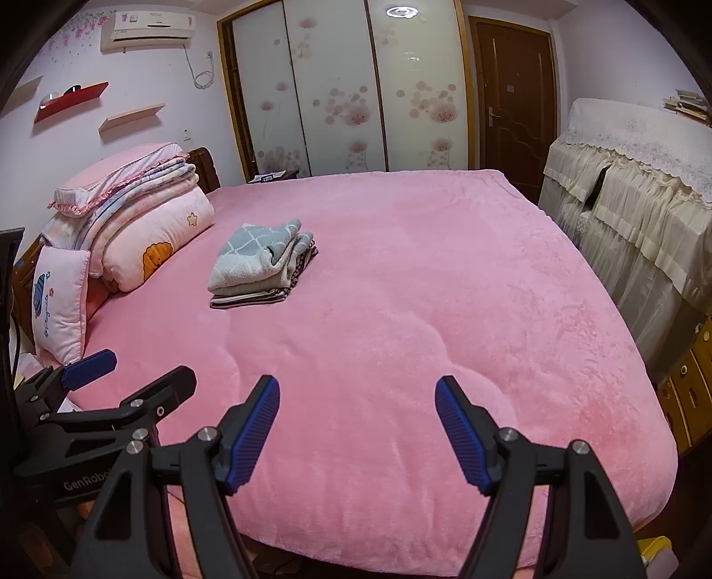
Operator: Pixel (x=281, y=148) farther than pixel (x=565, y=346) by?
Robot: 1.782 m
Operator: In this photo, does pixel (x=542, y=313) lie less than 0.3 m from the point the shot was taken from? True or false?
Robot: False
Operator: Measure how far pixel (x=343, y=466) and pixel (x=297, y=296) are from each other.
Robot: 0.390 m
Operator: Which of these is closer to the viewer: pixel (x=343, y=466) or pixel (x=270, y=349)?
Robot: Pixel (x=343, y=466)
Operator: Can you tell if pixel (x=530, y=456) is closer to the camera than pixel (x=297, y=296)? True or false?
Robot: True
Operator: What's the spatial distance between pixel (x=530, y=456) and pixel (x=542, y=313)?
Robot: 0.503 m
